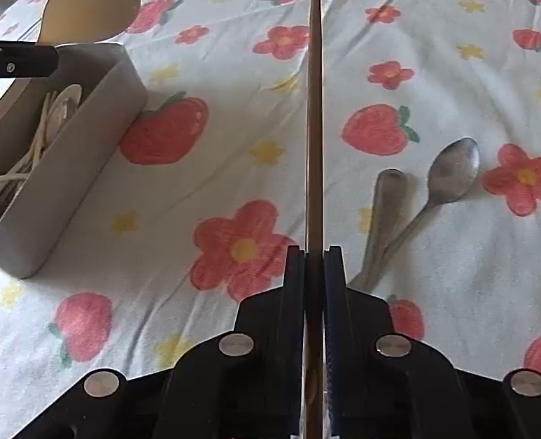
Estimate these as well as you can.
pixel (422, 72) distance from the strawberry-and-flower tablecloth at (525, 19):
14 centimeters
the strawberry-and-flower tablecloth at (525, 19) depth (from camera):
32 centimeters
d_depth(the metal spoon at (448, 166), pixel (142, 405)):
17 centimeters
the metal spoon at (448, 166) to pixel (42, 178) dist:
27 centimeters
